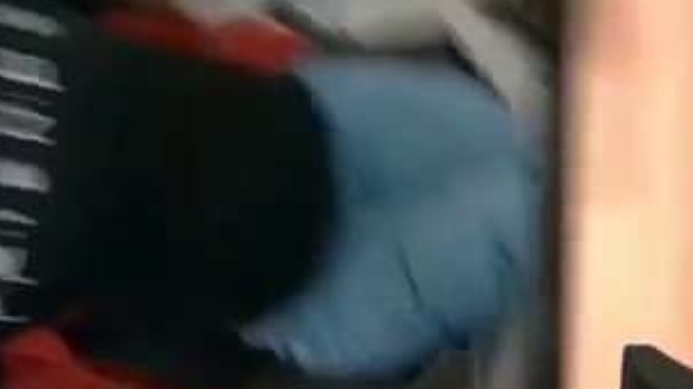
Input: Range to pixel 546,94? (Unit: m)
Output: 0.406
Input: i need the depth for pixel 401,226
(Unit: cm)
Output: 74.5
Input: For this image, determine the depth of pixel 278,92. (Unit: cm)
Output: 77.3
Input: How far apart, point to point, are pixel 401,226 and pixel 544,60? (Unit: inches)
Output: 14.2
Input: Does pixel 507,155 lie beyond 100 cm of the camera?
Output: no
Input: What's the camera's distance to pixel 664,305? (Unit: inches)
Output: 12.6
